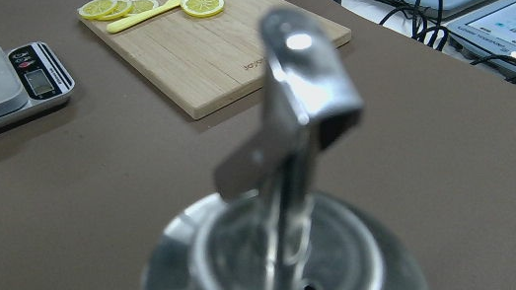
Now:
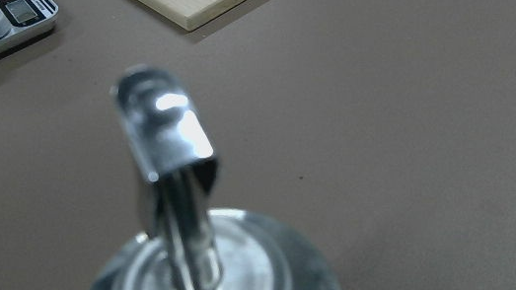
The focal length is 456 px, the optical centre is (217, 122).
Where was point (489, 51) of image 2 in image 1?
[471, 174]
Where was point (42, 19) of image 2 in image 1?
[59, 93]
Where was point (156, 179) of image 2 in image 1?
moved
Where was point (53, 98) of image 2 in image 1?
[62, 175]
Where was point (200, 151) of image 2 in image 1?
moved
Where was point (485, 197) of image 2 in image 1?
out of view
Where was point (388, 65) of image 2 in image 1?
[377, 178]
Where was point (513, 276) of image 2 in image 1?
out of view
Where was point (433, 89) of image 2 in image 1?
[417, 207]
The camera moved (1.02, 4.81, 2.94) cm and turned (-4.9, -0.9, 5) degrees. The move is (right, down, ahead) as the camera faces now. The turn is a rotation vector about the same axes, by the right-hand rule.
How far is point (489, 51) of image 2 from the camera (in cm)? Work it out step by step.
In image 1: (471, 174)
Lens distortion: small
Without the rotation = (471, 174) rotated by (4.9, 0.9, -5) degrees = (481, 112)
Shift in y = 112 - 51 = 61 px
Pixels from centre = 112 - 122 = -10 px
Depth = (focal length * move down - pixels from centre * move ahead) / shift = (456 * 4.81 - (-10) * 2.94) / 61 = (2193.36 - (-29.4)) / 61 = 2222.76 / 61 = 36.4 cm
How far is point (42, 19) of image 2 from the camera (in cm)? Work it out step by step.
In image 1: (59, 93)
Lens distortion: small
Without the rotation = (59, 93) rotated by (4.9, 0.9, -5) degrees = (62, 68)
Shift in y = 68 - 19 = 49 px
Pixels from centre = 68 - 122 = -54 px
Depth = (focal length * move down - pixels from centre * move ahead) / shift = (456 * 4.81 - (-54) * 2.94) / 49 = (2193.36 - (-158.76)) / 49 = 2352.12 / 49 = 48.0 cm
